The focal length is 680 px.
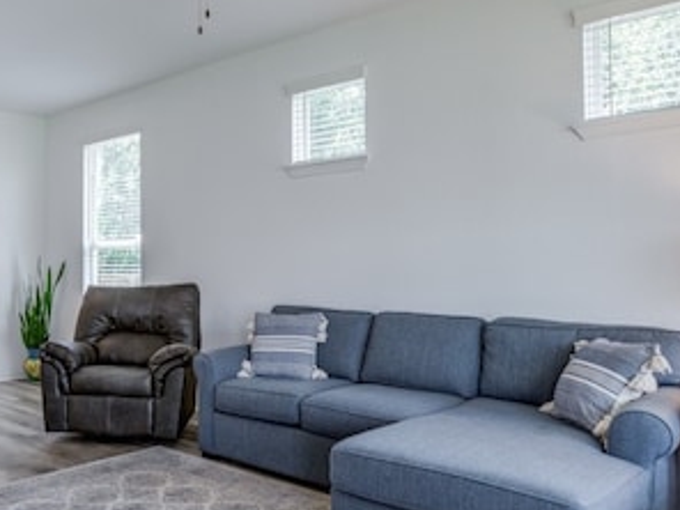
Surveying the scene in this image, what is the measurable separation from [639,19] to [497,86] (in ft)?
2.19

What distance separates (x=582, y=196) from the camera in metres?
3.65

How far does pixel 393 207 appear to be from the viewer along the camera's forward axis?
4.20m

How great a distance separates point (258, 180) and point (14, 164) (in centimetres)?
294

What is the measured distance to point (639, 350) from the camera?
3112 mm

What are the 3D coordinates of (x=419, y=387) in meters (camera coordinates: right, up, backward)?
(0.37, -0.68, -3.69)

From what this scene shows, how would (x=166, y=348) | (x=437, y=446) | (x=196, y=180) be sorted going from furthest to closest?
(x=196, y=180) > (x=166, y=348) > (x=437, y=446)

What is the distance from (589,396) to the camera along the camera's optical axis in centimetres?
298

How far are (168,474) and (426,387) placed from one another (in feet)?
4.77

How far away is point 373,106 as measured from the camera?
4.27m

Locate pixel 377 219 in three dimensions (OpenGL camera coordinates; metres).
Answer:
(0.19, 0.22, -4.26)

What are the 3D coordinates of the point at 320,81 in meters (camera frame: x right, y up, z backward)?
(-0.16, 1.13, -4.46)

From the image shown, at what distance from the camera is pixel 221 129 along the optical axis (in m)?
4.96

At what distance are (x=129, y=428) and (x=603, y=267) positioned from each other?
279cm

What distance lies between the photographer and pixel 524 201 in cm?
380

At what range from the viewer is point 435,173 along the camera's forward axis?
13.4 feet

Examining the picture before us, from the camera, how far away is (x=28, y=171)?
624 cm

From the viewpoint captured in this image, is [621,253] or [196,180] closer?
[621,253]

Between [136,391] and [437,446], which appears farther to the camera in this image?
[136,391]

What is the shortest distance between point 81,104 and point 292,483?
4123 mm

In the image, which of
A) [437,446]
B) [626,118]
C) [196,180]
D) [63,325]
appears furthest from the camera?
[63,325]

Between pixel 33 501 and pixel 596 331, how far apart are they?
277 cm

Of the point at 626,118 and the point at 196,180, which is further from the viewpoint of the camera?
the point at 196,180
